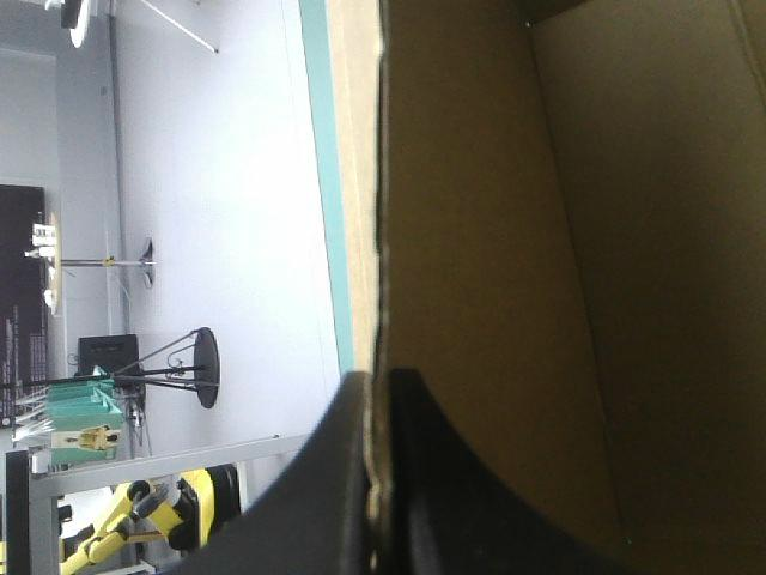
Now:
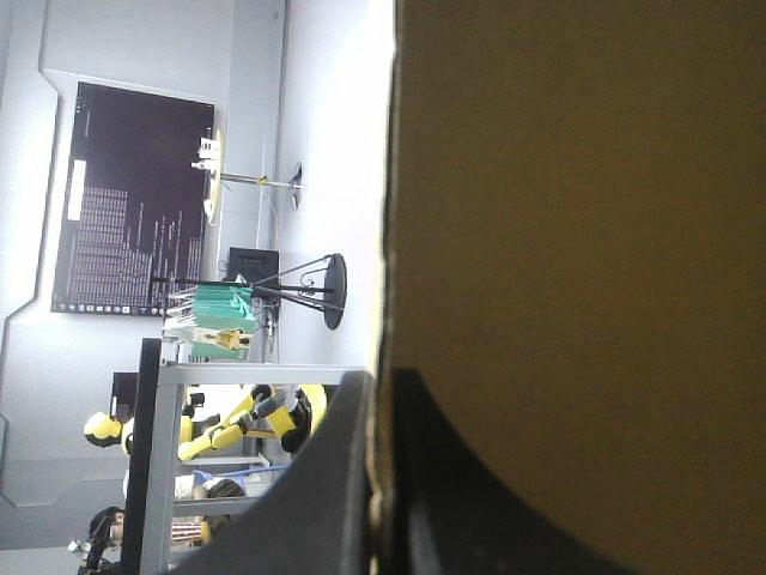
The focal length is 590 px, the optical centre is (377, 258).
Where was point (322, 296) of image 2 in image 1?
[193, 375]
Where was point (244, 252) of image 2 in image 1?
[97, 340]
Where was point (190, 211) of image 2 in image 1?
[27, 305]
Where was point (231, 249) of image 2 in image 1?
[81, 340]
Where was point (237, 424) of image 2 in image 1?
[116, 531]
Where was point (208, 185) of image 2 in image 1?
[46, 273]
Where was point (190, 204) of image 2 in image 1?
[26, 297]
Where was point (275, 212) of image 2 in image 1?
[127, 293]
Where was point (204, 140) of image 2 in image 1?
[36, 226]
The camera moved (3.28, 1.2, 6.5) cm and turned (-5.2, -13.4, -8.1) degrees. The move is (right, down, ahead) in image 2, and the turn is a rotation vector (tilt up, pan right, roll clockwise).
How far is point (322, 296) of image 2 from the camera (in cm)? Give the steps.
In image 1: (193, 375)
Lens distortion: small
With the camera's turn undone = (193, 375) rotated by (5.2, 13.4, 8.1) degrees = (328, 300)
Disparity in x = 328 - 322 = 6 px, too small to triangulate
Estimated depth ≈ 356.1 cm
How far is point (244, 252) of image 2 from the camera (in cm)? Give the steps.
In image 1: (97, 340)
Lens distortion: small
With the camera's turn undone = (97, 340) rotated by (5.2, 13.4, 8.1) degrees = (248, 254)
Disparity in x = 248 - 244 = 4 px, too small to triangulate
Estimated depth ≈ 454.9 cm
